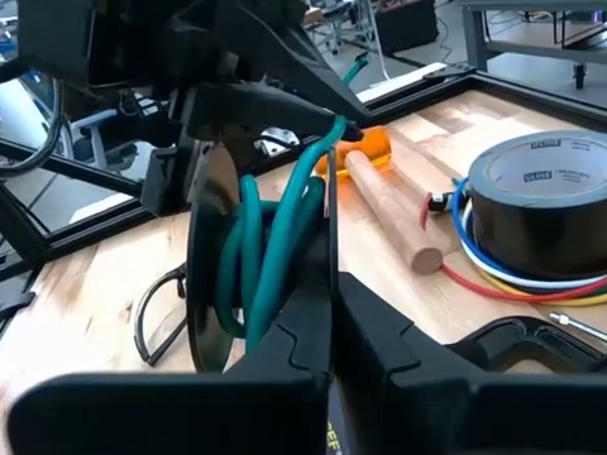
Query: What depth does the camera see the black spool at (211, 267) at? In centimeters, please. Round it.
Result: Approximately 11 centimeters
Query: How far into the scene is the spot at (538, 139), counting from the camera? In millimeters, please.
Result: Approximately 328 millimeters
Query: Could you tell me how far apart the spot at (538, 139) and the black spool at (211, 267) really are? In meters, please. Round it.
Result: Approximately 0.31 meters
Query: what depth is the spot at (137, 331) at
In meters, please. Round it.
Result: Approximately 0.39 meters
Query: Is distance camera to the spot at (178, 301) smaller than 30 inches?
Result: Yes
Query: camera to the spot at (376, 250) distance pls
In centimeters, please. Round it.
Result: Approximately 40 centimeters
